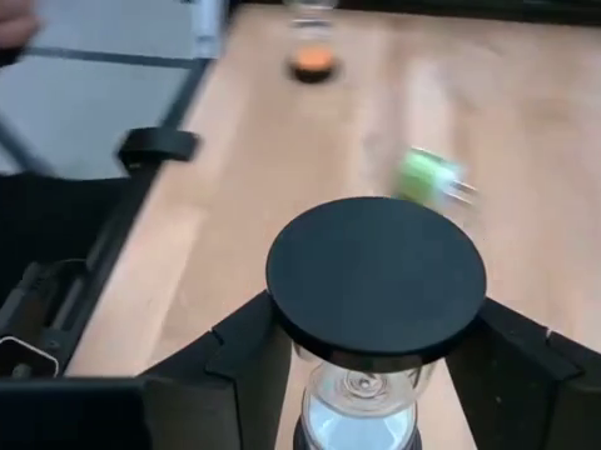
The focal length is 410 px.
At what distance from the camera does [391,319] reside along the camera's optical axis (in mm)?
75

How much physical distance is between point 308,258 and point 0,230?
1.467 feet

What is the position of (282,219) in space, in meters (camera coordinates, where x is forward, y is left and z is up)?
(0.286, 0.012, 0.004)

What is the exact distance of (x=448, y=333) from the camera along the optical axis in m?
0.07

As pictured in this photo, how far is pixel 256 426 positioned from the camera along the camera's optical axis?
0.233ft

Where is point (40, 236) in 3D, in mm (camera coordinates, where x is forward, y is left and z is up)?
(417, 257, -12)

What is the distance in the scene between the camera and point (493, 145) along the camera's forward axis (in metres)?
0.32

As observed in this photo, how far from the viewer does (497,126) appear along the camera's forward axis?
33.0cm

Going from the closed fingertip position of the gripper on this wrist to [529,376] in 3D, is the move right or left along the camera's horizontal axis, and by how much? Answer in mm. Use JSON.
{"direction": "right", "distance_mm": 20}

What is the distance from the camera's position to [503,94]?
0.35 meters

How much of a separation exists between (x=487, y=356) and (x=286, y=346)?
0.04 metres

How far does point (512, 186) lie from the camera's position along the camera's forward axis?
29.2 cm

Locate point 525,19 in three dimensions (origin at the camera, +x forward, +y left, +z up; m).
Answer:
(0.420, -0.242, 0.221)

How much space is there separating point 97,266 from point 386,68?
30.0 centimetres

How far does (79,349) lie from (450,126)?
309mm

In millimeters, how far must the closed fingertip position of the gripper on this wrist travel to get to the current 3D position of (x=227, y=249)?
179

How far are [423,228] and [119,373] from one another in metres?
0.21

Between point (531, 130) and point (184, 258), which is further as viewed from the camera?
point (531, 130)

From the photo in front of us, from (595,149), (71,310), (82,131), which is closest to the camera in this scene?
(71,310)

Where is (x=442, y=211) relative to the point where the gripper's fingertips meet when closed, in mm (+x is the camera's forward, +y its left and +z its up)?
(173, -83, 28)

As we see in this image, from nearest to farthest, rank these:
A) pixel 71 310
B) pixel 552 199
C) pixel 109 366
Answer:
pixel 109 366 < pixel 71 310 < pixel 552 199

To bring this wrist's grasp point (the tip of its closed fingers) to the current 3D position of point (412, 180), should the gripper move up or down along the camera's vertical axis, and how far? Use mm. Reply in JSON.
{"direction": "up", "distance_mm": 50}

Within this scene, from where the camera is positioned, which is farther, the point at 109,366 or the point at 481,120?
the point at 481,120

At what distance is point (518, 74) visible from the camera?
36.9cm

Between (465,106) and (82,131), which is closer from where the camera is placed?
(465,106)

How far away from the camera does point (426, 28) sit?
423 mm

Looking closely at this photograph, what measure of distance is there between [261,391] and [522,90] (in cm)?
38.2
